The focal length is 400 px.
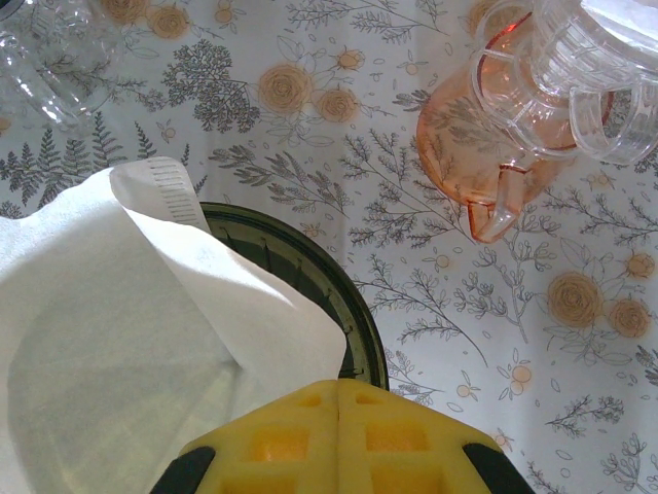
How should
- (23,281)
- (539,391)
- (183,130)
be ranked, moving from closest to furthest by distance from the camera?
(23,281), (539,391), (183,130)

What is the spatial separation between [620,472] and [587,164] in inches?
8.50

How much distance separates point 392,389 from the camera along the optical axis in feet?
0.896

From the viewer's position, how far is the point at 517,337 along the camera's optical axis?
0.916ft

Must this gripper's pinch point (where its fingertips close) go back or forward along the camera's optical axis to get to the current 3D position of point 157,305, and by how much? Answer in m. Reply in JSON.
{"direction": "forward", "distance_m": 0.021}

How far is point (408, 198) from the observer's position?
292 millimetres

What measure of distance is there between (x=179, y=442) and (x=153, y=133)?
242mm

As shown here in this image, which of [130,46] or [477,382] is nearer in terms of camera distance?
[477,382]

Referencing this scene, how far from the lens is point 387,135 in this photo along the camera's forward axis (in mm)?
298

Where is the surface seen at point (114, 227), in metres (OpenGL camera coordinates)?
(-0.051, 0.004, -0.094)

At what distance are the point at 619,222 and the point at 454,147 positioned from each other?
13.3 cm

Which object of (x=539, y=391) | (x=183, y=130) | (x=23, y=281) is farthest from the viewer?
(x=183, y=130)

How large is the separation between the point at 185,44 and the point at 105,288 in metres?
0.266

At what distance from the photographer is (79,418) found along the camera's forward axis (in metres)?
0.110

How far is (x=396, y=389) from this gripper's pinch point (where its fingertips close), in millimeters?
195

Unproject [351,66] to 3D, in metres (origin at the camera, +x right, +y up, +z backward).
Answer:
(0.015, 0.138, -0.305)

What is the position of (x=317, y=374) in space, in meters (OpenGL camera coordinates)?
(-0.004, -0.032, -0.100)

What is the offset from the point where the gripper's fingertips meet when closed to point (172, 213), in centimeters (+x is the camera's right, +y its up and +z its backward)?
(-4.1, 4.4, -0.6)

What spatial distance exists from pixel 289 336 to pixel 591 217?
0.925 ft

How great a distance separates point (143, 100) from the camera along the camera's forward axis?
299mm

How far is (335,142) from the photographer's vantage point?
29.7 centimetres

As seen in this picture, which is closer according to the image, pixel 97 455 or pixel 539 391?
pixel 97 455

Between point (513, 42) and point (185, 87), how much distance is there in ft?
0.742

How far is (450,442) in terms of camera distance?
6.3 centimetres

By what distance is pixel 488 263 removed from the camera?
286 millimetres

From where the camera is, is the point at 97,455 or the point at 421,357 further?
the point at 421,357

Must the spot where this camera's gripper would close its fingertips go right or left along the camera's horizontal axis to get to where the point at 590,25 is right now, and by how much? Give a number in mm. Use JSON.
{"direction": "right", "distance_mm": 84}
